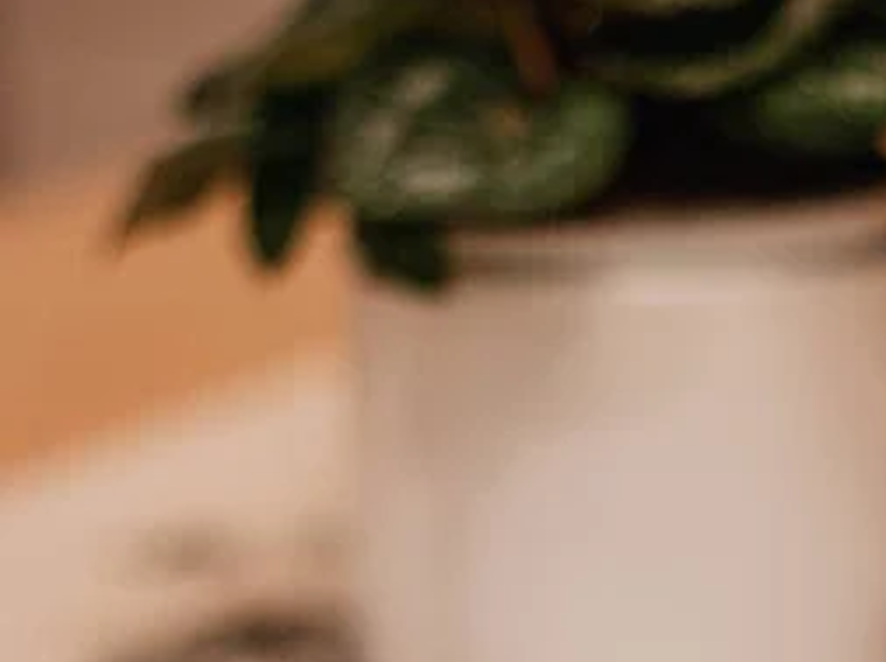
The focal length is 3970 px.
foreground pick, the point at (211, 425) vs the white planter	white planter
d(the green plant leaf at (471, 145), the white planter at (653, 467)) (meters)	0.076
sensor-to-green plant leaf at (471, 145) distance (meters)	0.778
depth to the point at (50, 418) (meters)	1.058
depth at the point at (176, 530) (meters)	0.985
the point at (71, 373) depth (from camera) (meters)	1.089
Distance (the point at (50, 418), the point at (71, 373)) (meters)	0.035
